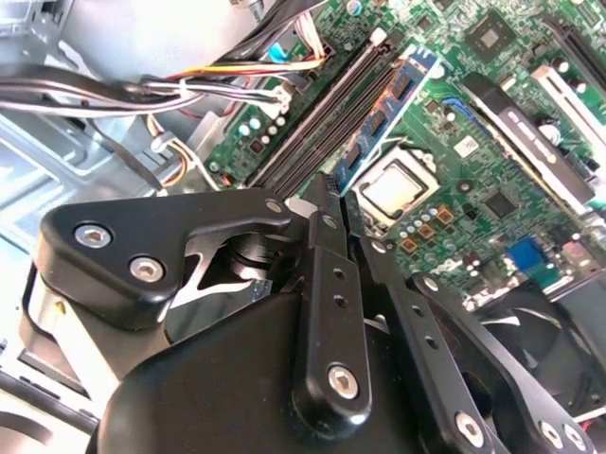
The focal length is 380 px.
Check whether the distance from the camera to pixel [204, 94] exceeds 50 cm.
No

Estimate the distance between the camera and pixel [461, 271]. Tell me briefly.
Close to 31.3 cm.

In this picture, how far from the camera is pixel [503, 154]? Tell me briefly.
Roughly 25.8 cm.

